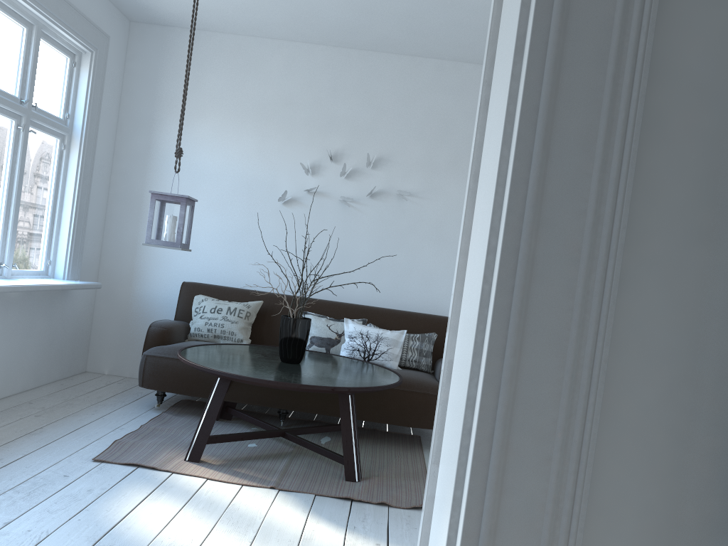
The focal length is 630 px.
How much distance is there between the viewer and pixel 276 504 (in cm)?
282

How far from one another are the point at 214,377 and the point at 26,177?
5.77ft

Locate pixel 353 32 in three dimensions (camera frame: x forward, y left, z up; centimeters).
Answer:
(461, 8, 184)

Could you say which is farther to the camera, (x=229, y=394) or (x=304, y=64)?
(x=304, y=64)

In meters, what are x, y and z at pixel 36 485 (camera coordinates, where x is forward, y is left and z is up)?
(2.67, 1.39, -0.85)

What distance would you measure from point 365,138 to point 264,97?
87cm

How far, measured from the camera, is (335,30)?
4627mm

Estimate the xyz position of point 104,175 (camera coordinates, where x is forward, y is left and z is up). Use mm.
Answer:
(4915, 2026, 847)

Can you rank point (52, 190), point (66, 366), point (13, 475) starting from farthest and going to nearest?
point (66, 366) > point (52, 190) > point (13, 475)

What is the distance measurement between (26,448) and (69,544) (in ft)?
3.64

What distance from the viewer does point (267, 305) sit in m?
4.74

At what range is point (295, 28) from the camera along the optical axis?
15.3 feet

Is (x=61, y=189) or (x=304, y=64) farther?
(x=304, y=64)

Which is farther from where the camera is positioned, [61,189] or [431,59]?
[431,59]

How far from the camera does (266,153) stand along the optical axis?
4.98 meters

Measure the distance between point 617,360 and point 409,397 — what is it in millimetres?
3073

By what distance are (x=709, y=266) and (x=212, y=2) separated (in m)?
4.26

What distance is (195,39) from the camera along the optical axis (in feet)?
16.4

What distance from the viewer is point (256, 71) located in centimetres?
497

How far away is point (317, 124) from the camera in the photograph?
496cm

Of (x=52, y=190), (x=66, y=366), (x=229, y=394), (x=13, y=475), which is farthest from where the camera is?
(x=66, y=366)

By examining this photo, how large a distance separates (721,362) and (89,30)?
177 inches

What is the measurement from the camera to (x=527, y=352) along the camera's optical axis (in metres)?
0.92
